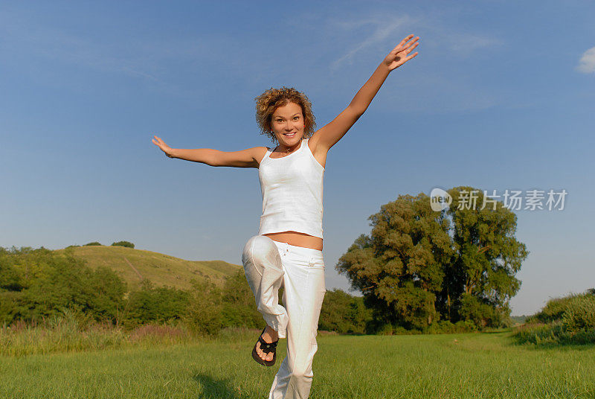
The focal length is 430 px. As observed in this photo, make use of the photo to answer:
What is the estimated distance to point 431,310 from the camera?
39.4m

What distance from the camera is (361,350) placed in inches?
622

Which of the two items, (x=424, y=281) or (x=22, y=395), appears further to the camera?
(x=424, y=281)

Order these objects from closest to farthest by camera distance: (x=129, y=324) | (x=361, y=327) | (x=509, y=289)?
(x=129, y=324)
(x=509, y=289)
(x=361, y=327)

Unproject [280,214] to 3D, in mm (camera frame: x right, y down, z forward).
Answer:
(-146, 128, 3590)

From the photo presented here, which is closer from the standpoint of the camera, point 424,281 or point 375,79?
point 375,79

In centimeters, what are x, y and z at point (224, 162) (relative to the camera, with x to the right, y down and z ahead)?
(-76, -38, 443)

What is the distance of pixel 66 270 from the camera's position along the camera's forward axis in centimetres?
3341

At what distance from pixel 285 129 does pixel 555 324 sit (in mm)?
19283

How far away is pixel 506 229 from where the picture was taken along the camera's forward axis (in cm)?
4072

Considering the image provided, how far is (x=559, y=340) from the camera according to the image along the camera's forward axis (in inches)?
639

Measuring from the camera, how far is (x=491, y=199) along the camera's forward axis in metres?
41.9

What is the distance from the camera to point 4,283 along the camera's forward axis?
1342 inches

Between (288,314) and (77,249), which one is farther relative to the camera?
(77,249)

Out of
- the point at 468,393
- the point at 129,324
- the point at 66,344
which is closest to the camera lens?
the point at 468,393

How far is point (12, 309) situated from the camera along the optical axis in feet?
92.3

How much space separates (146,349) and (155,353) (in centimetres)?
188

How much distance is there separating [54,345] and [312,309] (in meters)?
13.2

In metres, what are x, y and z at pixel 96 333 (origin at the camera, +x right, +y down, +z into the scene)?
(-6.87, 4.58, 14.64)

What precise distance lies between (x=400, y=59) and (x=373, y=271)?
3730cm

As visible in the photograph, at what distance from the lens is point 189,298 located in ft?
69.9

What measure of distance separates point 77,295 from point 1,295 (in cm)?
455

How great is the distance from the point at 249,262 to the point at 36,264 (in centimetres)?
3862
